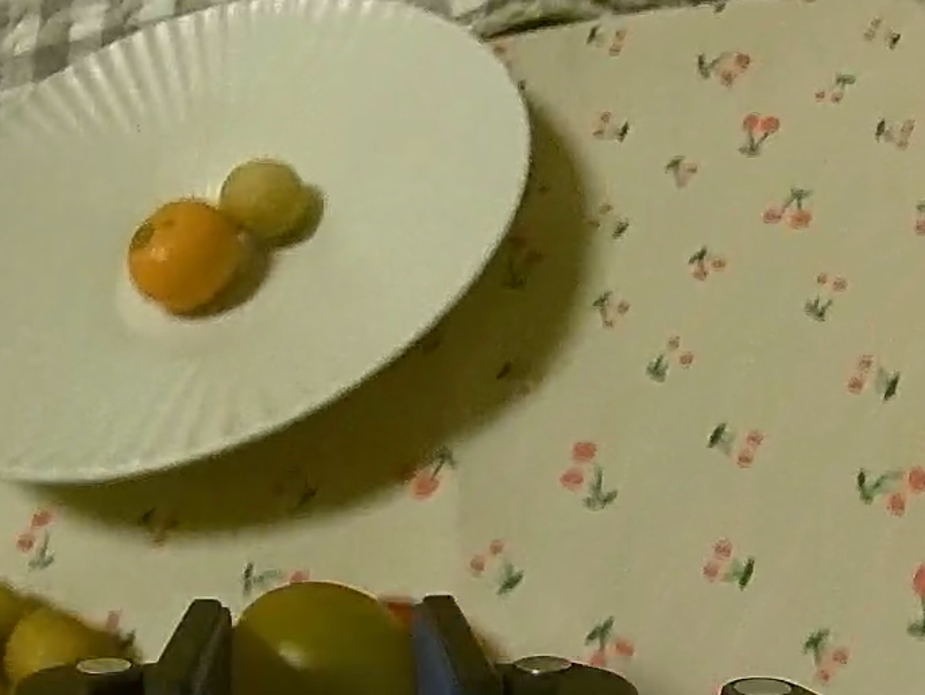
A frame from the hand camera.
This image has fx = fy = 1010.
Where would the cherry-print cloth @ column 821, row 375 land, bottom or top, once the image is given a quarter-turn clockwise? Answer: bottom
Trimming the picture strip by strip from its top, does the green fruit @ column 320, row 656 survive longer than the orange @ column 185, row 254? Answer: yes
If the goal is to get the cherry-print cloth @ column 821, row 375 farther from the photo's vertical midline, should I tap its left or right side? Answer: left
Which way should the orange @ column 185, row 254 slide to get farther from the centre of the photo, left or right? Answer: left
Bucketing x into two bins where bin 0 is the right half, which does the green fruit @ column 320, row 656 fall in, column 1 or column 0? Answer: column 1
